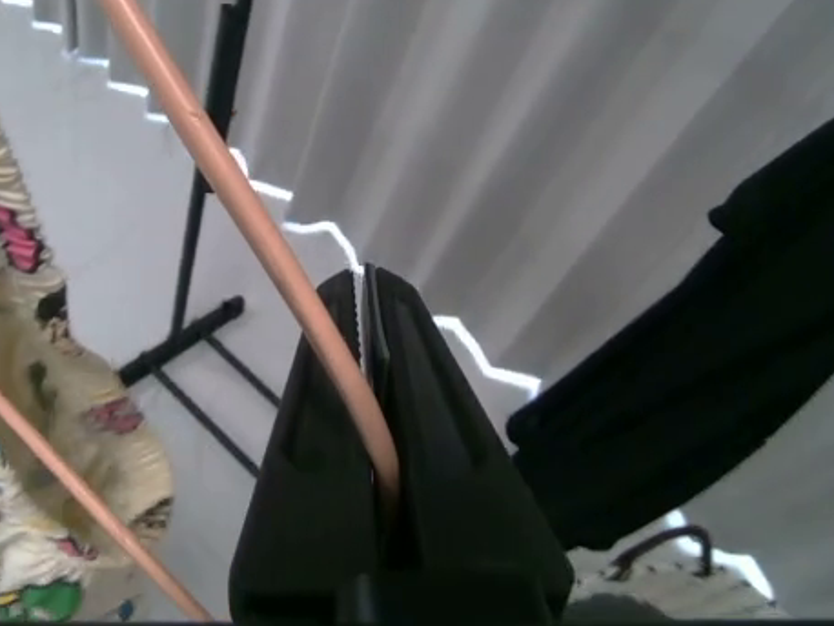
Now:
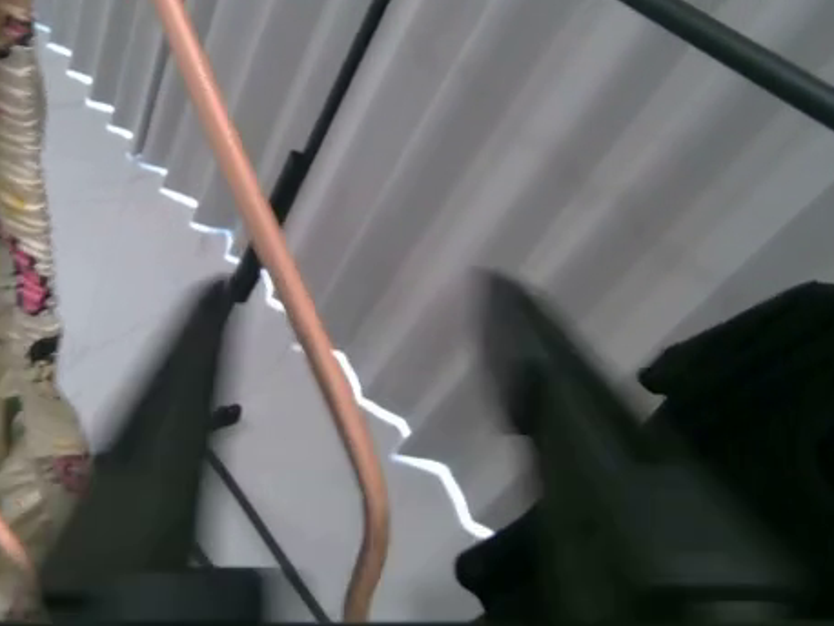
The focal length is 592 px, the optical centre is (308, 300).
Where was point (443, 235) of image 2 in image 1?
[418, 73]
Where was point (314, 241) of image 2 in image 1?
[276, 115]
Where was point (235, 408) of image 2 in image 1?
[238, 300]
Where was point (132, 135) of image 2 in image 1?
[61, 30]
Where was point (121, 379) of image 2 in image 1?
[112, 295]
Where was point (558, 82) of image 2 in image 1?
out of view
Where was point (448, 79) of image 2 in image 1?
out of view
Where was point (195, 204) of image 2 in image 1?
[149, 92]
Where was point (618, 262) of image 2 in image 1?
[614, 66]
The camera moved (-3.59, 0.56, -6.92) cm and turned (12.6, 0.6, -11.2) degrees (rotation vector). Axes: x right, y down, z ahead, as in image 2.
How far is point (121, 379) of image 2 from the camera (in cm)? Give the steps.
In image 1: (112, 295)
Lens distortion: small
Without the rotation = (112, 295) rotated by (-12.6, -0.6, 11.2) degrees = (94, 387)
Disparity in x = 94 - 121 = -27 px
Pixels from centre = 94 - 308 = -214 px
Depth = (focal length × move right - pixels from centre × move ahead) / disparity = (592 × (-3.59) - (-214) × (-6.92)) / (-27) = (-2125.28 - 1480.88) / (-27) = -3606.16 / (-27) = 133.6 cm
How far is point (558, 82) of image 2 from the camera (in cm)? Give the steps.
In image 1: out of view, so can't triangulate
Depth by eye ≈ 116.8 cm
